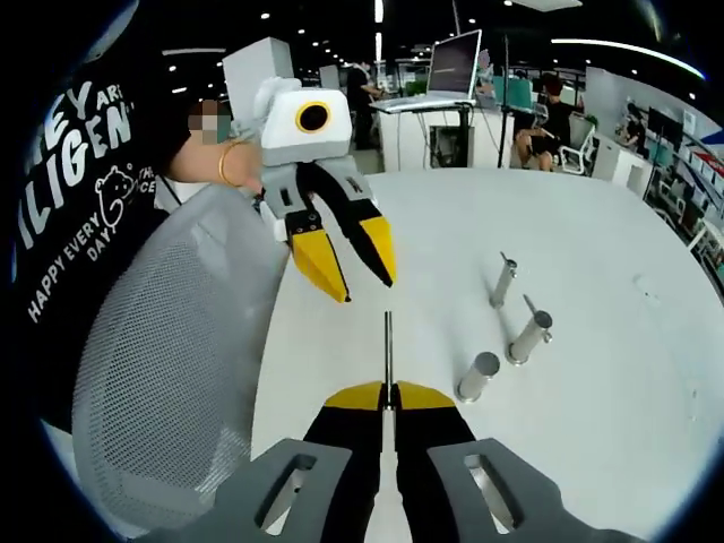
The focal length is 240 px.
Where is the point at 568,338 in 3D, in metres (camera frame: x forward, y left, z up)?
(0.202, -0.217, -0.070)

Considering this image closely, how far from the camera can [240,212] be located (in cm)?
30.9

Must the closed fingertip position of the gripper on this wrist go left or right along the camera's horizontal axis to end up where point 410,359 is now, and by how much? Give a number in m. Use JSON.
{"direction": "right", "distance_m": 0.028}

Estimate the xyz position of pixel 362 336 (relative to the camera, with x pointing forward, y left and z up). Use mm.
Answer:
(244, 15, -62)

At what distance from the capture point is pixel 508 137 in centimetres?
158.3

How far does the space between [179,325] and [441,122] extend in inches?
80.58

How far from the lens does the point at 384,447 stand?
0.529 feet

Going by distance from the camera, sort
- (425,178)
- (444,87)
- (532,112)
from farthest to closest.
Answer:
(532,112) → (444,87) → (425,178)

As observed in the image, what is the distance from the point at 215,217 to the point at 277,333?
0.181 meters

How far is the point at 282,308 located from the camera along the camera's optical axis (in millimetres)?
281

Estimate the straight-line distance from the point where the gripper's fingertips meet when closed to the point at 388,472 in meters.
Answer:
0.097

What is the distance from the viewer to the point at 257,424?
0.585 feet

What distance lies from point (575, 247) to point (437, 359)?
320 millimetres

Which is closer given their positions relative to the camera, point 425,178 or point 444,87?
point 425,178

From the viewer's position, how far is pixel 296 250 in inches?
5.46

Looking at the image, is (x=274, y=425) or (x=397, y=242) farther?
(x=397, y=242)

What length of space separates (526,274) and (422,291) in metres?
0.148

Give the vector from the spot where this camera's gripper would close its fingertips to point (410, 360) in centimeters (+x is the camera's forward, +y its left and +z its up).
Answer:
(9.4, -2.8, -1.8)

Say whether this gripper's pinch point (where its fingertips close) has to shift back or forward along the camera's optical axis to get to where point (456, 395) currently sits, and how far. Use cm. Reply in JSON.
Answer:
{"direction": "forward", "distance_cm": 6.3}

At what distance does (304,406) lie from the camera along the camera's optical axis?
19.2 cm

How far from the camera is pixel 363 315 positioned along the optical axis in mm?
264

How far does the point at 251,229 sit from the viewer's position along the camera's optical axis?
0.321m

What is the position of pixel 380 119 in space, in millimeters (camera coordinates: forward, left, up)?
(1631, -28, 1260)

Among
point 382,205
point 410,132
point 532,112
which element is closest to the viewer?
point 382,205

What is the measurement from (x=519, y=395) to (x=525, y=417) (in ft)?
0.078

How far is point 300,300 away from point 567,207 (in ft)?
1.842

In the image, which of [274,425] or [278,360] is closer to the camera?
[274,425]
